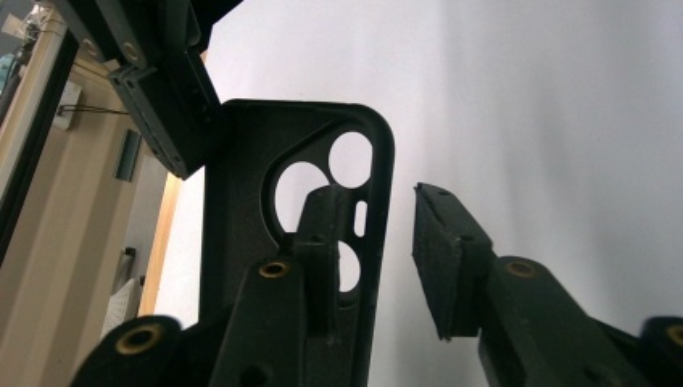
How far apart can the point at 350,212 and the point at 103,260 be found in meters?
1.508

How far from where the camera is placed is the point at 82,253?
4.077 ft

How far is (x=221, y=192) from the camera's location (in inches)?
5.49

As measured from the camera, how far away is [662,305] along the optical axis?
146 millimetres

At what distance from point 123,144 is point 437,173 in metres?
1.528

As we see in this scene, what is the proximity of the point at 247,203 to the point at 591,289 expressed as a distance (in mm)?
162

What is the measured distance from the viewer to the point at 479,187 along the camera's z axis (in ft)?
0.689

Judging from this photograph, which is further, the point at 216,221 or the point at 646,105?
the point at 646,105

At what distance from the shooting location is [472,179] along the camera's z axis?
0.214 m

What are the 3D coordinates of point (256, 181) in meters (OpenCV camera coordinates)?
(-0.033, -0.005, 0.133)

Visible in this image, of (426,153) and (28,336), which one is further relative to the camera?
(28,336)

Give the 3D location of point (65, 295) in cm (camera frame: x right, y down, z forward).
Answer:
(-94.5, 35.0, 118.1)

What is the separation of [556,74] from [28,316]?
4.937 feet

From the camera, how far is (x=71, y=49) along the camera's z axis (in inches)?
41.19

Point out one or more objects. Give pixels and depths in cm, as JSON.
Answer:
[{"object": "black phone case", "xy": [242, 242], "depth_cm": 14.0}]

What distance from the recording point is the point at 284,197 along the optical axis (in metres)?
0.323

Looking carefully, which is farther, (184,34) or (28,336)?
(28,336)

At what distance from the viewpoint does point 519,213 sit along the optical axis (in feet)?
0.630
